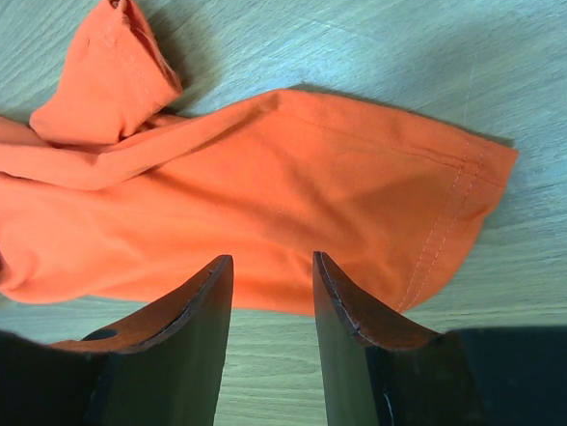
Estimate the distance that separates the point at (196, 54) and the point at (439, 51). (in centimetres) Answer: around 11.0 cm
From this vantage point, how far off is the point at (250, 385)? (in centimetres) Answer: around 26.3 cm
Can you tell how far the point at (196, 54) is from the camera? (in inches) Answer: around 7.2 in
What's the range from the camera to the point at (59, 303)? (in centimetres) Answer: around 34.6 cm
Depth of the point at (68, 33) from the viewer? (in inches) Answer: around 8.5 in
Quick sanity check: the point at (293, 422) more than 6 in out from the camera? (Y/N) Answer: Y
